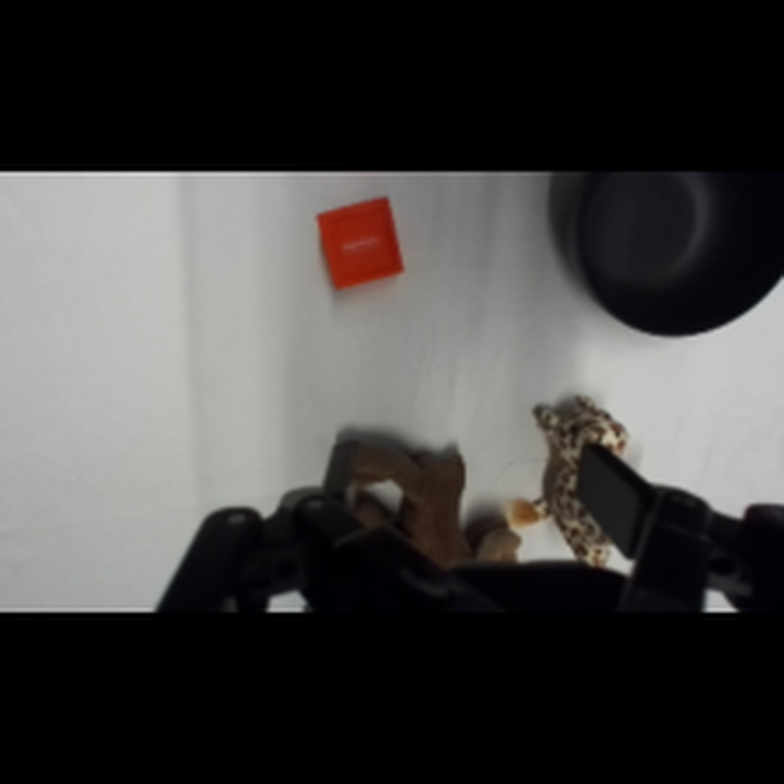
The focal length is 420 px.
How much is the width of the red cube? about 55 mm
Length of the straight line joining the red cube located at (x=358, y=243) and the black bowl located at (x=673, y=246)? about 277 mm
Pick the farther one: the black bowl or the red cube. the black bowl
